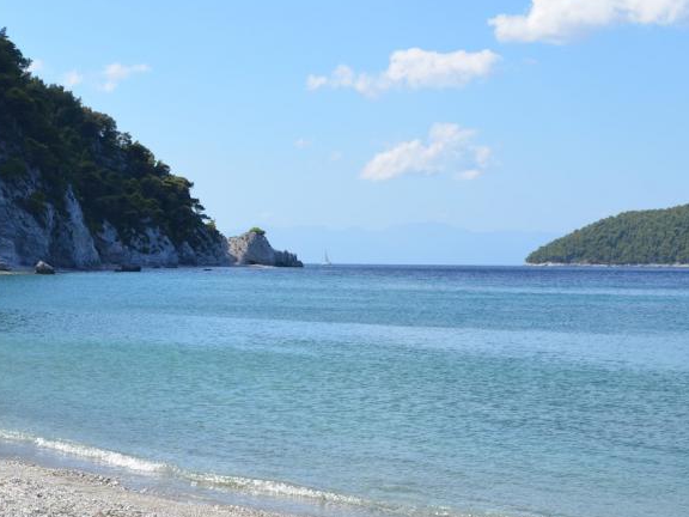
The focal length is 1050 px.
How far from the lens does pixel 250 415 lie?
23709mm

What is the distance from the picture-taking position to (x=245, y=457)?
18.7m

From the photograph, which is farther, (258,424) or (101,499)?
(258,424)

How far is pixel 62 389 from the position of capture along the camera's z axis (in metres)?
26.6

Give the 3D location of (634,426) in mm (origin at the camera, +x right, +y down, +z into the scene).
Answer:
(6439, 3814, 24722)

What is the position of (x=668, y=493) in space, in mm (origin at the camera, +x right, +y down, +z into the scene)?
(5078, 3760, 17504)

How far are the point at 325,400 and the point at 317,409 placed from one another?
5.91 ft

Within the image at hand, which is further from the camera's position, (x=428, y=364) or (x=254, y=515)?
(x=428, y=364)

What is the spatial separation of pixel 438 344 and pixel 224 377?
1818 centimetres

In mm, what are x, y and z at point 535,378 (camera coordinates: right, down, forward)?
(5884, 3804, 34028)

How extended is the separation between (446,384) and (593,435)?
8435mm

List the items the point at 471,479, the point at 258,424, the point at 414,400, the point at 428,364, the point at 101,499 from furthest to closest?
the point at 428,364, the point at 414,400, the point at 258,424, the point at 471,479, the point at 101,499

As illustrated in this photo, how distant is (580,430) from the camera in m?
23.8

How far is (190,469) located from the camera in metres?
17.4

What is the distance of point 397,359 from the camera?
1529 inches

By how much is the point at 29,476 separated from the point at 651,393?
2087 centimetres

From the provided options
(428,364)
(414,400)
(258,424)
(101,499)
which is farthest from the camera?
(428,364)

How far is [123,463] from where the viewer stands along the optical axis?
57.3 feet

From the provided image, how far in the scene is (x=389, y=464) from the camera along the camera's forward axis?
61.0ft

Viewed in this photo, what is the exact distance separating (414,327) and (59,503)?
46.1m

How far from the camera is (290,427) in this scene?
72.9 ft

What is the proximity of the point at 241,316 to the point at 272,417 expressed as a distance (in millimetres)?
40013
